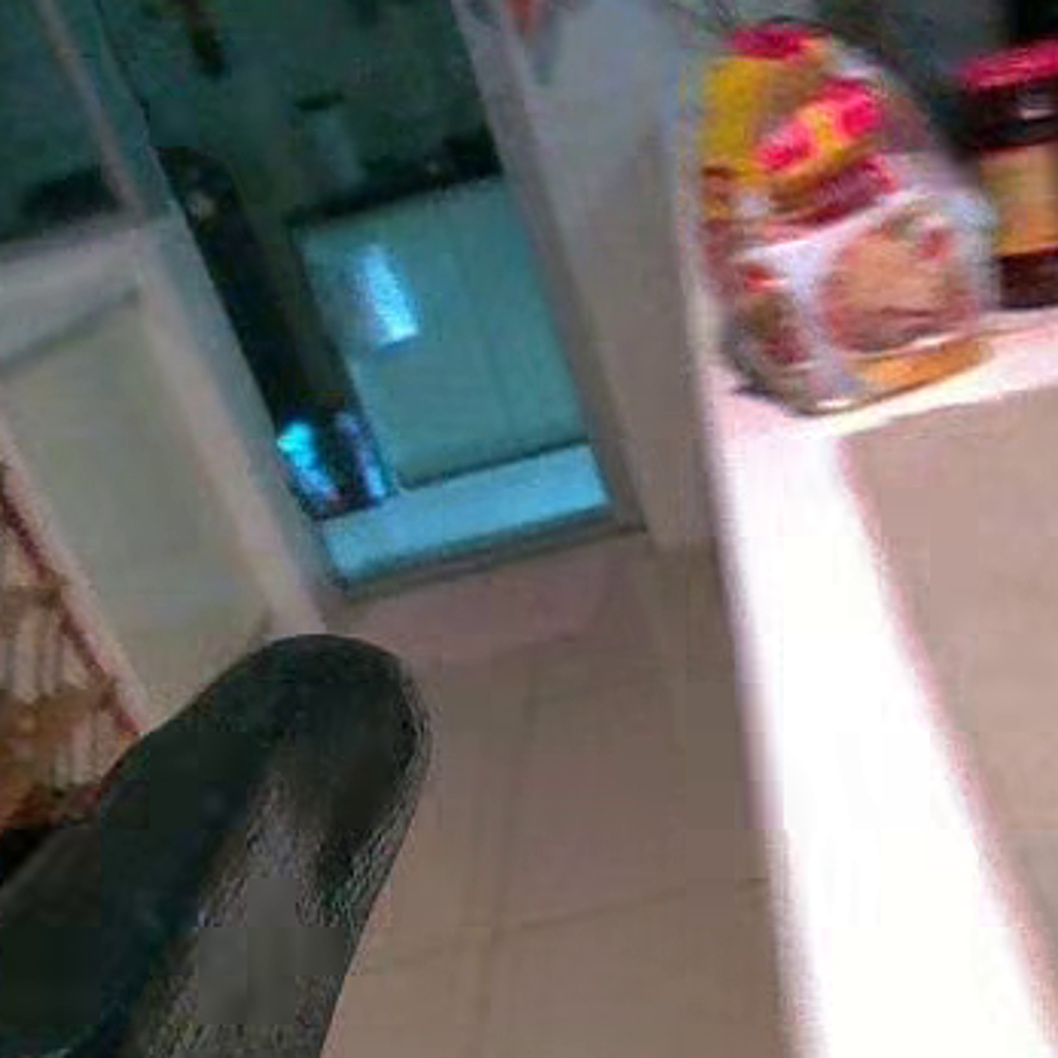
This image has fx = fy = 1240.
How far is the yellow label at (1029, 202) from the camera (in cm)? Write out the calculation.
True span ≈ 4.4 cm
Edge pixels: (1020, 150), (1039, 252)
Span in pixels = sqrt((1039 - 1020)^2 + (252 - 150)^2) = 104 px
Distance = focal length * true span / span in pixels = 1240 * 4.4 / 104 = 52.5 cm
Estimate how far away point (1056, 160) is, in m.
0.531
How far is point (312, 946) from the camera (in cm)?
8.0
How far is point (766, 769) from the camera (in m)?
0.302
